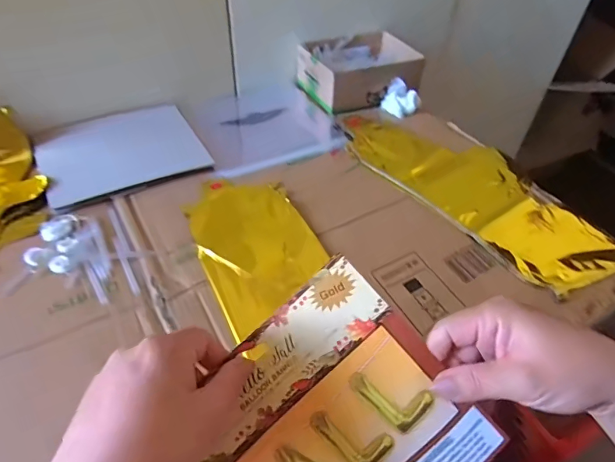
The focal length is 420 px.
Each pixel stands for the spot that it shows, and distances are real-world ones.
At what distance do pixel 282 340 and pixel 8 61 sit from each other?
0.608 m

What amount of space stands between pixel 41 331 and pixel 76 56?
45.5cm

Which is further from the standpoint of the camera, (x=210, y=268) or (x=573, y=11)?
(x=573, y=11)

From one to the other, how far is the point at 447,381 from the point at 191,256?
0.311 m

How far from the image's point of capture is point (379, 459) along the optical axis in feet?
0.901

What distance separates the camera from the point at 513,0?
3.720 feet

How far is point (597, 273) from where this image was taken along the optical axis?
1.565 feet

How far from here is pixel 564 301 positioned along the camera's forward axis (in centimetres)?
45.8

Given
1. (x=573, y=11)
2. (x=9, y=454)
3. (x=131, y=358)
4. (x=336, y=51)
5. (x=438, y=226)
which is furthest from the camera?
(x=573, y=11)

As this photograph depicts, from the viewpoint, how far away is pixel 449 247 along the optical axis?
1.641 feet

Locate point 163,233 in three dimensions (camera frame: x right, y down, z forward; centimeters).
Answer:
(-16.5, 0.3, 50.2)

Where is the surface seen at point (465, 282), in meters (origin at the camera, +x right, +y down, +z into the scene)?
(0.179, 0.058, 0.469)

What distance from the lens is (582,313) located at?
451mm

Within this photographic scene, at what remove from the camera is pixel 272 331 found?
0.298 m

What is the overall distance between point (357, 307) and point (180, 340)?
113 mm

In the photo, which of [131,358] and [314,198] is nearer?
[131,358]

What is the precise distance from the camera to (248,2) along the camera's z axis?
691 mm

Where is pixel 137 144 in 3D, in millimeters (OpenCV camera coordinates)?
(-235, -119, 608)

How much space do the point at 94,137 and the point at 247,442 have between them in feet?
1.664

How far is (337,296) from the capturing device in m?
0.289

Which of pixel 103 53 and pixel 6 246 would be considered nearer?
pixel 6 246

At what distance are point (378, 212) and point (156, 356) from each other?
355mm

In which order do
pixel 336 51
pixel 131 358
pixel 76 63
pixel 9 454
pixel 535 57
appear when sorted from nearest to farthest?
pixel 131 358 → pixel 9 454 → pixel 76 63 → pixel 336 51 → pixel 535 57
